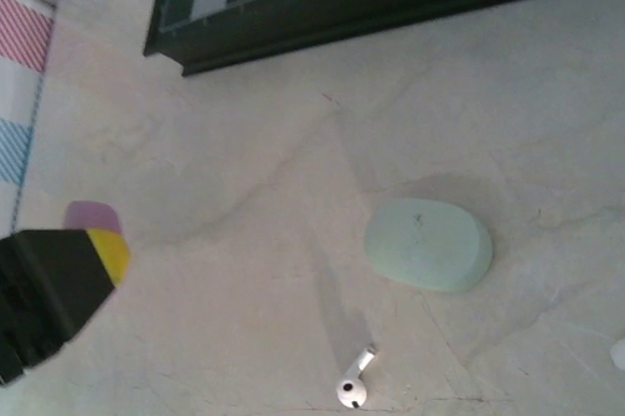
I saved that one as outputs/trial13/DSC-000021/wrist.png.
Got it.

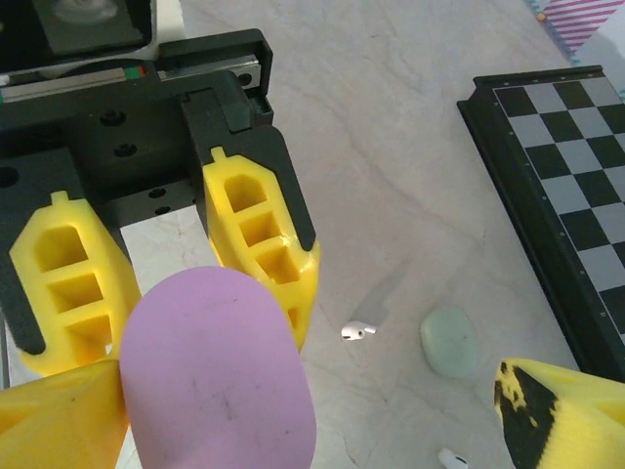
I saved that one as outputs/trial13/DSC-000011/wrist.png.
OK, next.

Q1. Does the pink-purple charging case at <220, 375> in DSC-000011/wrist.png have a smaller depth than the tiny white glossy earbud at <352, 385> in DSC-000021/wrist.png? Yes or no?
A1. Yes.

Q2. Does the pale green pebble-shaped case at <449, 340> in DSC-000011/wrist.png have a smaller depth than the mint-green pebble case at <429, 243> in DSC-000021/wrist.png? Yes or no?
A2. No.

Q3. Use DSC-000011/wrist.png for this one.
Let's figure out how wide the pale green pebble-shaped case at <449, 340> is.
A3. 48 mm.

